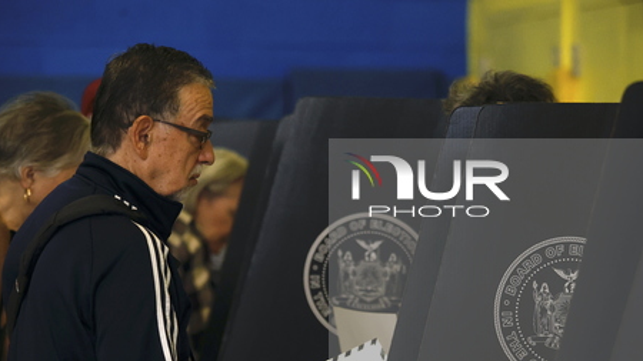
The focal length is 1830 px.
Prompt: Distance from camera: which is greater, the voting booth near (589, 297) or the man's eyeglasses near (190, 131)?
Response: the man's eyeglasses

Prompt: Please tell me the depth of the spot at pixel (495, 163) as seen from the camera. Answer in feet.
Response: 8.3 ft

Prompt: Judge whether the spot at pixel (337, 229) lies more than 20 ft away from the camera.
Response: no

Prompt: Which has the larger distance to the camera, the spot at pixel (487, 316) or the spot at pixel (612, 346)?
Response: the spot at pixel (487, 316)

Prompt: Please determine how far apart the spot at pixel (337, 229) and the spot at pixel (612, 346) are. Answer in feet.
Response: 4.5 ft

